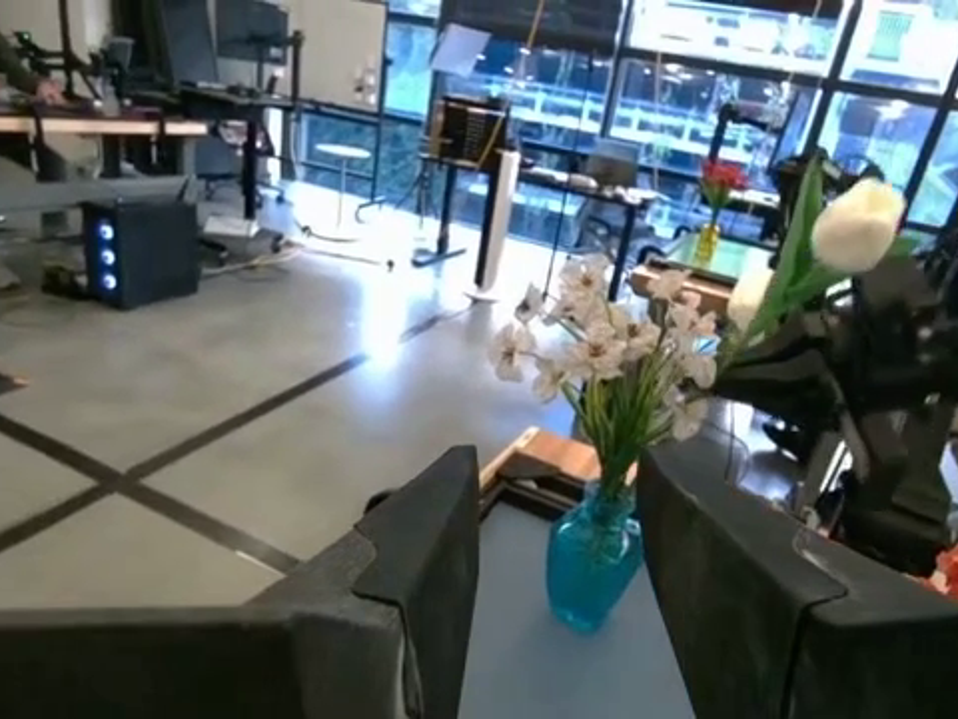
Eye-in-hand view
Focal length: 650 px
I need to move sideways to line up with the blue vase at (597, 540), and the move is three inches to the right.
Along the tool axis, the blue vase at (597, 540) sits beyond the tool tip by fourteen inches.
